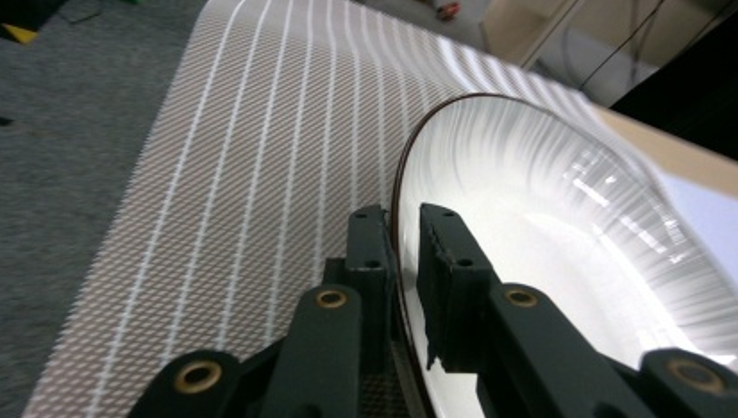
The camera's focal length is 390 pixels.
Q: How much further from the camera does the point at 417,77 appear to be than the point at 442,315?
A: 0.154 m
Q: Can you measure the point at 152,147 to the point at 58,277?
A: 0.715 m
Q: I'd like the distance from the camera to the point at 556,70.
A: 1.961 m
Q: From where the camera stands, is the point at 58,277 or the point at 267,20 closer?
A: The point at 267,20
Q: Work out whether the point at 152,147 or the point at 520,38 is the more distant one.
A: The point at 520,38
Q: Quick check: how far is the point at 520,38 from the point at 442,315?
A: 1.796 m
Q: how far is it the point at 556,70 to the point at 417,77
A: 2.061 m
